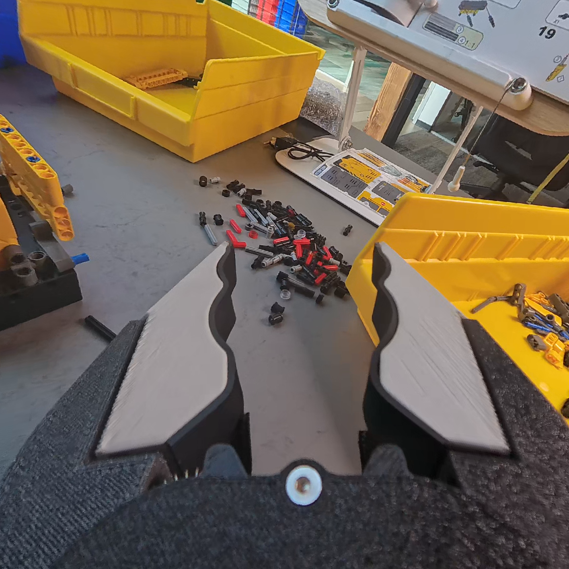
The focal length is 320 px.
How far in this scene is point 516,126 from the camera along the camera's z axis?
1.893m

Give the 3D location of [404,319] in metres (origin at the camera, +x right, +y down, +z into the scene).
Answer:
(0.034, 0.010, 0.089)

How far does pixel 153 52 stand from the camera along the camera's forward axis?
0.459 m

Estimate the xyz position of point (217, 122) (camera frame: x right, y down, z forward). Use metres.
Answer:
(-0.067, -0.168, 0.337)

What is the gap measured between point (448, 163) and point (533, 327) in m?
0.198

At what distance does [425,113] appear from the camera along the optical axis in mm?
3388

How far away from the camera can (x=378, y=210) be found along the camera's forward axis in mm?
375

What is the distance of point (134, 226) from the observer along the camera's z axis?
263 millimetres

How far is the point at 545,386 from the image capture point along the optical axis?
24.6cm

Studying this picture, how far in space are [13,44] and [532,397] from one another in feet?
1.820

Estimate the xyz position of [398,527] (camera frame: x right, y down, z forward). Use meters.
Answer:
(0.017, 0.035, 0.047)

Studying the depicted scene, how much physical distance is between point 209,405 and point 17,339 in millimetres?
168

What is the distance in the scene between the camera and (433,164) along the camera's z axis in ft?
8.860

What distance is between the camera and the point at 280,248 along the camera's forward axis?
0.280m

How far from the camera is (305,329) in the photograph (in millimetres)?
235

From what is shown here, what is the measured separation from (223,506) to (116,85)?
372 mm

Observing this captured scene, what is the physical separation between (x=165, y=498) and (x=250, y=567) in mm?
16

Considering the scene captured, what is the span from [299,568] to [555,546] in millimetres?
39
